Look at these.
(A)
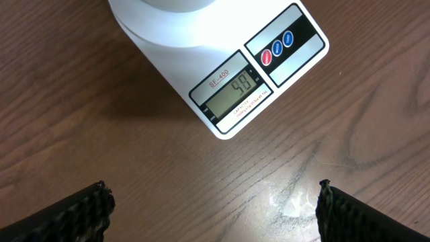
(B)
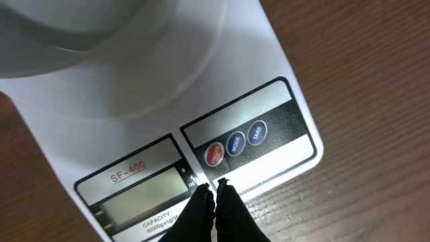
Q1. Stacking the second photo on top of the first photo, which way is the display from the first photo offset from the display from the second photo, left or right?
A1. Right

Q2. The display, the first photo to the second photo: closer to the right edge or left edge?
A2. Left edge

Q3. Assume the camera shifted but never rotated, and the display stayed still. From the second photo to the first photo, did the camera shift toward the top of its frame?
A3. No

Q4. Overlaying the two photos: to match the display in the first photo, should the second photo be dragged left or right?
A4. Right

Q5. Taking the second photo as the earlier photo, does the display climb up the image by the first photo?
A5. Yes

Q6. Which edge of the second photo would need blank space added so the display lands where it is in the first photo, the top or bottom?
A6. Bottom

